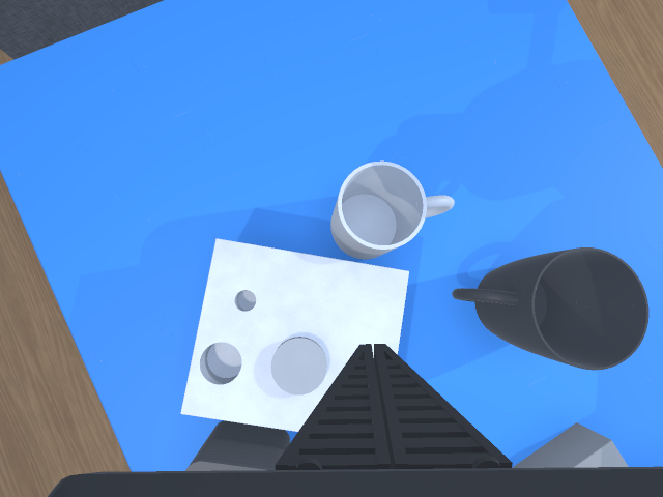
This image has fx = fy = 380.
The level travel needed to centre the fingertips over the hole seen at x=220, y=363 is 96 millimetres.
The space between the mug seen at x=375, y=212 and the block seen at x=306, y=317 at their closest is 10 millimetres.
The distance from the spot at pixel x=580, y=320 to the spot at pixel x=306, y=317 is 249 millimetres.
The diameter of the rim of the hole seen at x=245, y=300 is 17 millimetres.
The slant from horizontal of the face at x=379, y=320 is 0 degrees.
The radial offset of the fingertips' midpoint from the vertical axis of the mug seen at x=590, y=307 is 186 millimetres.
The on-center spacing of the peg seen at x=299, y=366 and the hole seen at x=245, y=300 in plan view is 67 millimetres.
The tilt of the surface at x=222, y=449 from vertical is 0 degrees.
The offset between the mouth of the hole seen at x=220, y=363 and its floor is 23 millimetres.
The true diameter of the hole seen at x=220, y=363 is 33 millimetres.
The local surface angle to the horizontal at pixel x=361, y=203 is 0 degrees.
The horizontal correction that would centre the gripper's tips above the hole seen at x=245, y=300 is 74 millimetres.
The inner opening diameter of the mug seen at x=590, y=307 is 86 millimetres.
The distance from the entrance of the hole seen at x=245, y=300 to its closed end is 14 millimetres.
